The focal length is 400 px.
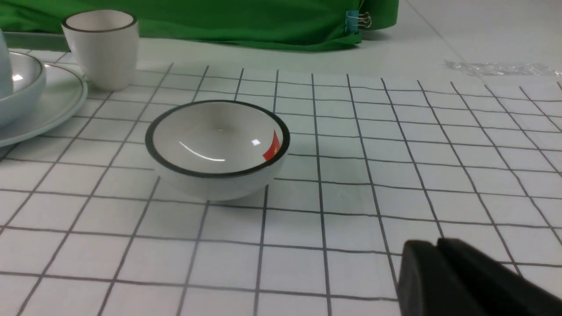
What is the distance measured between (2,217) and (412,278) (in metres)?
0.33

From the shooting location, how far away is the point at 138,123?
422 millimetres

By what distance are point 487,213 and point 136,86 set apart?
16.09 inches

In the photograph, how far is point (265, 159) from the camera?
0.35m

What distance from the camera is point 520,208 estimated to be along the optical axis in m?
0.36

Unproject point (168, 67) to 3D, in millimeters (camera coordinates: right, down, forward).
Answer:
(-162, -131, 536)

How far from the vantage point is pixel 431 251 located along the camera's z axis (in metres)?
0.10

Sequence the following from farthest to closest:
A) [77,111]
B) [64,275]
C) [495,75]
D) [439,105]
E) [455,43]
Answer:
1. [455,43]
2. [495,75]
3. [439,105]
4. [77,111]
5. [64,275]

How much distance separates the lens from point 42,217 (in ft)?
1.01

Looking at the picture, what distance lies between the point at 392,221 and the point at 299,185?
0.283ft

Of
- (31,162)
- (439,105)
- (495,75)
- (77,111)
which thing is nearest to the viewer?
(31,162)

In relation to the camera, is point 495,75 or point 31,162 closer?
point 31,162

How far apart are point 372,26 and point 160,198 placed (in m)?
0.47

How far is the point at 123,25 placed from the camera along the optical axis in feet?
1.53

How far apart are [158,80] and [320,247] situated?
32.6 centimetres

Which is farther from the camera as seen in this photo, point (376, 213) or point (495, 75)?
point (495, 75)

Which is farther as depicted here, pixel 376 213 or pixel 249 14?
pixel 249 14

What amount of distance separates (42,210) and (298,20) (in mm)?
437

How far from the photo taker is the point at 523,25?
81.7 cm

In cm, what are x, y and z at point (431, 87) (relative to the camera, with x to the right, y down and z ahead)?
(19.4, -10.6, 54.5)

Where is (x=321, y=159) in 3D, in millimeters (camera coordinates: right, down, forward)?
(32, -6, 394)

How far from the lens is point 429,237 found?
1.046 feet

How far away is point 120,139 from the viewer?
1.303 ft
